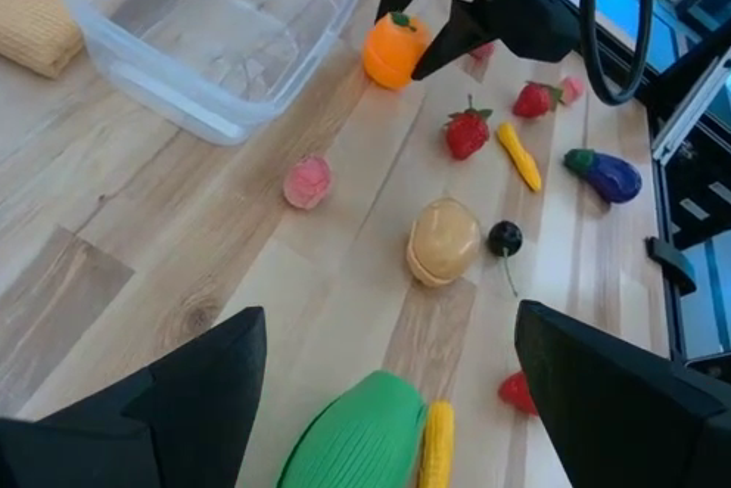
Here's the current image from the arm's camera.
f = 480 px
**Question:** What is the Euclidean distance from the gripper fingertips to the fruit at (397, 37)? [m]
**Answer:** 0.300m

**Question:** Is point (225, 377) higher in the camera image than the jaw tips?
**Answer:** nope

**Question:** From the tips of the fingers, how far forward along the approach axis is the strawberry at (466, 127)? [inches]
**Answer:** 11.0in

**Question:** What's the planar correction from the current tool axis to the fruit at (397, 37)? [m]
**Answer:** right by 0.027m and up by 0.078m

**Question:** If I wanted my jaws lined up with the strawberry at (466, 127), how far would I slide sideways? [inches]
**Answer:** right by 3.2in

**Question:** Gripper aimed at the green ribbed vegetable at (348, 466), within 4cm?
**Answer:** nope

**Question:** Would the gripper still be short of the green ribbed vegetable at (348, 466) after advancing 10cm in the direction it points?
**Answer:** nope

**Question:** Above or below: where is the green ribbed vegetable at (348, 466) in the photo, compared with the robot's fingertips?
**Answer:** below

